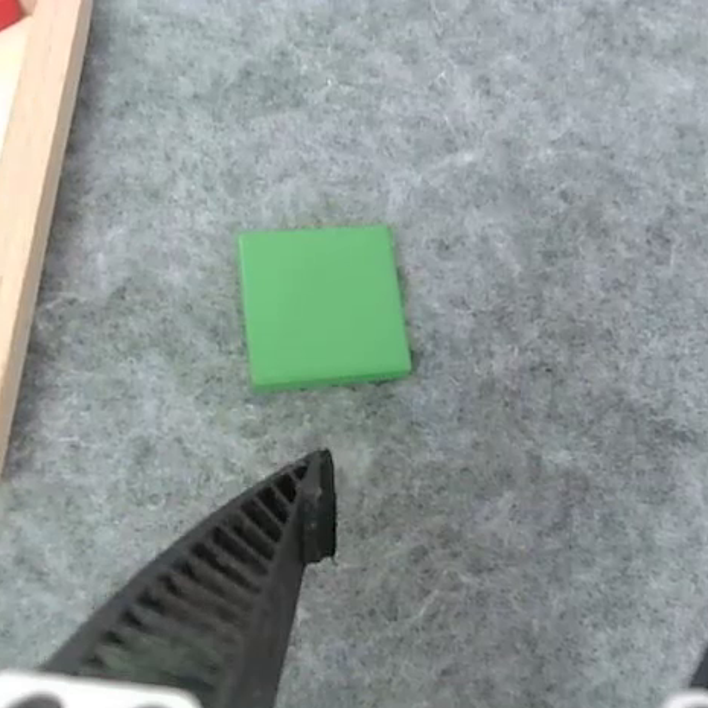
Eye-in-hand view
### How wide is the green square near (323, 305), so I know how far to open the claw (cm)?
3.6

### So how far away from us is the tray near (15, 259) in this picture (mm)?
146

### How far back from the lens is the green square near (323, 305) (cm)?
15.6

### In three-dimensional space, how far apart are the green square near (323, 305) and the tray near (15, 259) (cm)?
6.5

